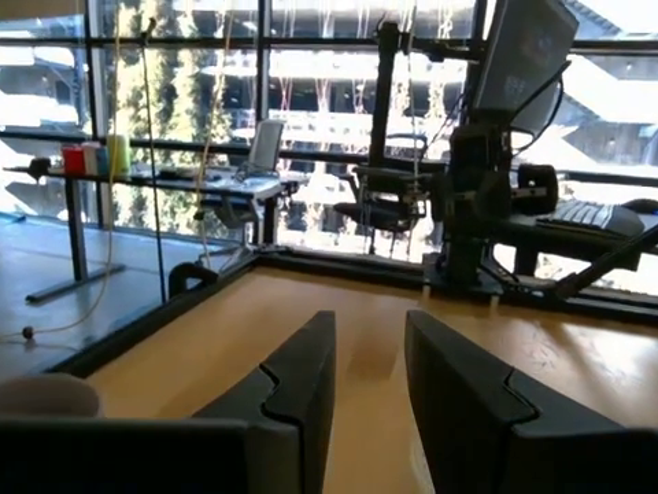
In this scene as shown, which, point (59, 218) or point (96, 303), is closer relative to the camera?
point (96, 303)

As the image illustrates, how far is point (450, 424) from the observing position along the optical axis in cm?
7.4

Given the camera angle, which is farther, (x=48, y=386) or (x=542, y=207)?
(x=542, y=207)

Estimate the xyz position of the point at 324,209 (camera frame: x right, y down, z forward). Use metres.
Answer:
(-0.038, -0.273, 3.230)

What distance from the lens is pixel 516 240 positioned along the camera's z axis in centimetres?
97.9

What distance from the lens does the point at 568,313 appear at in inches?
27.49

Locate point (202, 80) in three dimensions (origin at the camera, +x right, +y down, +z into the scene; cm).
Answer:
(-93.4, -122.3, 323.2)

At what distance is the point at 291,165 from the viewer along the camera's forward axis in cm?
322.3

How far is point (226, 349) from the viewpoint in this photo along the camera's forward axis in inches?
20.21

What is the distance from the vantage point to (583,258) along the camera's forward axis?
0.931 metres

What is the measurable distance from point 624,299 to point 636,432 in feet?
2.704

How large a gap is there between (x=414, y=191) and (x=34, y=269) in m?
3.553

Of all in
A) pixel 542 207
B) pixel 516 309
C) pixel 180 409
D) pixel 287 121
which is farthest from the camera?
pixel 287 121

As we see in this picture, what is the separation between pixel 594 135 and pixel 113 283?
3.316 m

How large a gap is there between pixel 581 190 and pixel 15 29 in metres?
4.475

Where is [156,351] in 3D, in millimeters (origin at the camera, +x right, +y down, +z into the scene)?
(-195, 119, 493)

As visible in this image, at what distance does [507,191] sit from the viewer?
53.4 centimetres

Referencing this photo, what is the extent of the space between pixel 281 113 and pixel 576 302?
2756mm

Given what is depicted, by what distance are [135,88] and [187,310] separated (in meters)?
3.340

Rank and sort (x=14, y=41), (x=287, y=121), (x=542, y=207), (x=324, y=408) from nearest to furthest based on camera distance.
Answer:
(x=324, y=408), (x=542, y=207), (x=287, y=121), (x=14, y=41)

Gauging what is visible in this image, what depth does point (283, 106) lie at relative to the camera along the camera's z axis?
3128 millimetres

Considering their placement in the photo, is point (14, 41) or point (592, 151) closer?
point (592, 151)

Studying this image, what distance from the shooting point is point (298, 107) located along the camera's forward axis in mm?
3100
